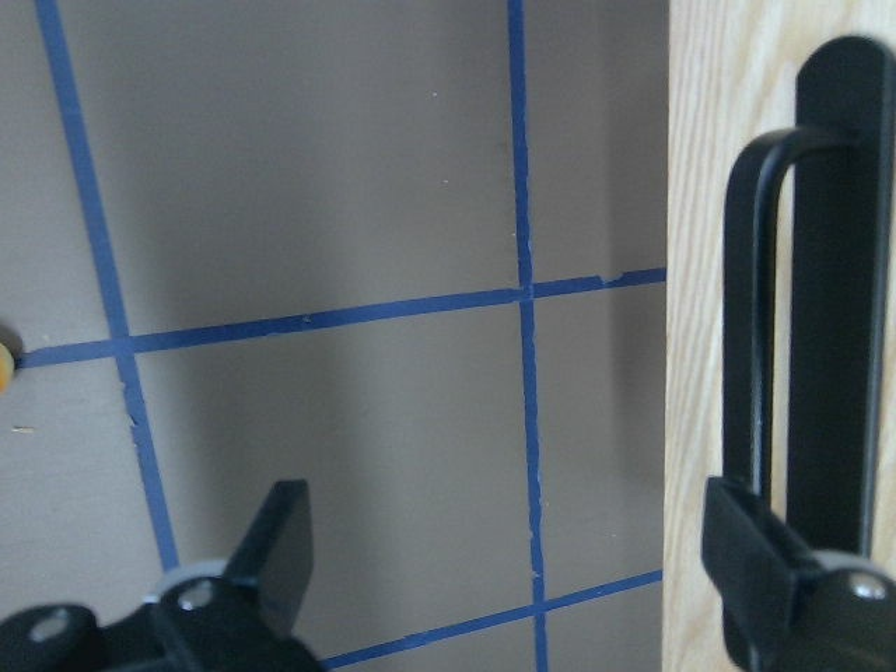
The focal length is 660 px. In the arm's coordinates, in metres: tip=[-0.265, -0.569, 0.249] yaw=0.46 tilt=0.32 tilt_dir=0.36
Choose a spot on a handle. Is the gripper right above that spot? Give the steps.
Handle: pixel (825, 350)
Spot straight below the gripper: (358, 305)
Error right in the image: about 0.109 m
Error up in the image: about 0.022 m (measured in the arm's xy plane; from this camera angle, the point appears below the landing spot)
Image right, in the arm's axes = (cos(yaw), sin(yaw)) = (cos(0.46), sin(0.46)) = (0.896, 0.444)
Image up, in the arm's axes = (-sin(yaw), cos(yaw)) = (-0.444, 0.896)
Move = error right * image right + error up * image up = 0.109 * (0.896, 0.444) + 0.022 * (-0.444, 0.896) = (0.088, 0.068) m
New position = tip + move = (-0.265, -0.569) + (0.088, 0.068) = (-0.177, -0.501) m
Length of the move = sqrt(0.088^2 + 0.068^2) = 0.111 m
Lined up (within 0.02 m)? 0.111 >= 0.02, so no
